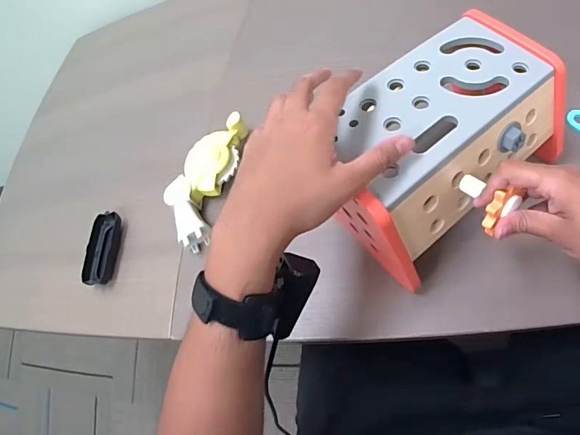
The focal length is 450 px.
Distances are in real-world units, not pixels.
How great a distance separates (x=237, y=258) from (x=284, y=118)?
11.6 centimetres

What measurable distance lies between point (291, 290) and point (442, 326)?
18.5 cm

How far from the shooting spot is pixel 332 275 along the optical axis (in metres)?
0.50

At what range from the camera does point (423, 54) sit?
41.1cm

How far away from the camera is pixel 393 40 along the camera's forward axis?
739 mm

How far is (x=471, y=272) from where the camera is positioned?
45.2 centimetres

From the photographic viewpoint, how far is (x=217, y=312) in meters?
0.31

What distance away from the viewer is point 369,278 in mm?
494

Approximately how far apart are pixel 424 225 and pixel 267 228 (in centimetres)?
15.7

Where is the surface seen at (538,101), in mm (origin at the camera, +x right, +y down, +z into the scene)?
(241, -120, 380)

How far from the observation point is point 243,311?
12.37 inches

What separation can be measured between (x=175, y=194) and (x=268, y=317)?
0.32 metres

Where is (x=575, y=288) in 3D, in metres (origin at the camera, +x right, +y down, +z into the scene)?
(0.299, 0.076, 0.396)

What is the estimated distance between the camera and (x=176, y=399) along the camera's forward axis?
0.32 metres

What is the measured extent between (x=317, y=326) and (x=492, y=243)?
0.22 m

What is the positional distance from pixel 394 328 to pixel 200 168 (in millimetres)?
333

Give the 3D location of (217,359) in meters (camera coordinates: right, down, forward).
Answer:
(-0.057, 0.102, 0.315)

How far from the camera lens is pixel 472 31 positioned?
0.41m
